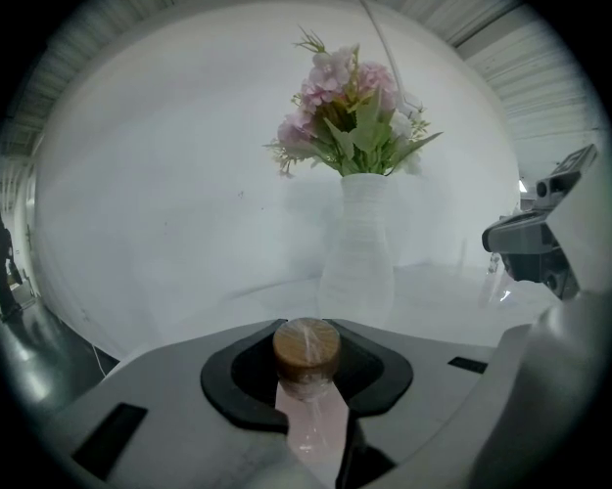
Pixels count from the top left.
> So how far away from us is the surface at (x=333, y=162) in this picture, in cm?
15.8 cm.
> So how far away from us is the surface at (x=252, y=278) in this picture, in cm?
41.0 cm.
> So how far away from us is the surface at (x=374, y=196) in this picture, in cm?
14.9 cm.
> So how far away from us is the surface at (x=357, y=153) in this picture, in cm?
13.3 cm.
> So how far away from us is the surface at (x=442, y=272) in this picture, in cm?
43.4 cm.
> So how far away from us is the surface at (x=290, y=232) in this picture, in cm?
39.8 cm.
